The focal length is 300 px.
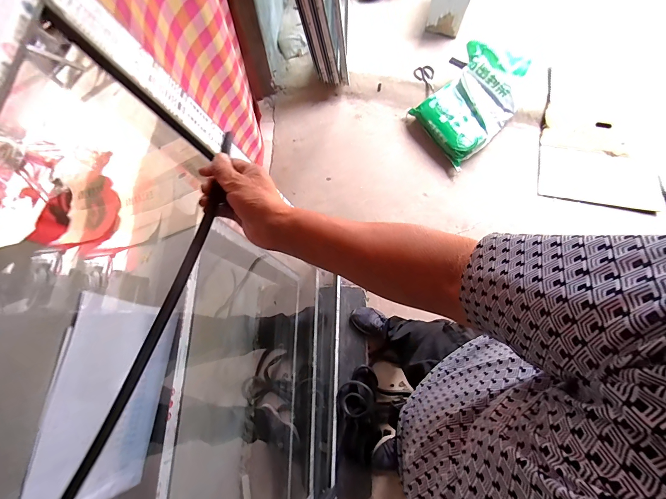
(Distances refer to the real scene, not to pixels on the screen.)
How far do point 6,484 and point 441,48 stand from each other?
223.5 centimetres

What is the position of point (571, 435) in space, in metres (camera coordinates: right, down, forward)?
(0.139, 0.109, 0.175)

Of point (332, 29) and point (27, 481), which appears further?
point (332, 29)

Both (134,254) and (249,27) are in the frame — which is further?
(134,254)

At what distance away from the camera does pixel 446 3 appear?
155.4cm

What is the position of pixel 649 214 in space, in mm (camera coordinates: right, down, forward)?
(1660, -184, 1573)

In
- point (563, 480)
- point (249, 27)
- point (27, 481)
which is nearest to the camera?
point (563, 480)

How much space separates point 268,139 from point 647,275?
1635mm

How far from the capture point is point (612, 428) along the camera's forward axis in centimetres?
15.3

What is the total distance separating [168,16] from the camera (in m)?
0.787

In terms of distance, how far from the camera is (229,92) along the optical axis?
1130 millimetres

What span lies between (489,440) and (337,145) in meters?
1.557

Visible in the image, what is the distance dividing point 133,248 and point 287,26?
2.024m

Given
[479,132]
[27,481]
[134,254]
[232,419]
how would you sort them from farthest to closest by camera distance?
[134,254]
[479,132]
[232,419]
[27,481]

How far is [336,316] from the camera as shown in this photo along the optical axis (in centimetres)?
134.6

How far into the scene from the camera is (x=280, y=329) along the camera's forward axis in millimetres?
1399

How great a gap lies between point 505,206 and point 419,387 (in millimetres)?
1422

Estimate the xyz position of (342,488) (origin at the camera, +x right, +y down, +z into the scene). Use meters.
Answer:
(0.035, 0.954, 1.194)

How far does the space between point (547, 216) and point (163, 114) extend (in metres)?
1.803

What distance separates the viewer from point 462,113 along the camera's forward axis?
59.09 inches

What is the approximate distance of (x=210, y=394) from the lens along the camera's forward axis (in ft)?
4.587

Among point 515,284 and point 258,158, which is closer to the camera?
point 515,284

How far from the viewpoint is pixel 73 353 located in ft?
1.356
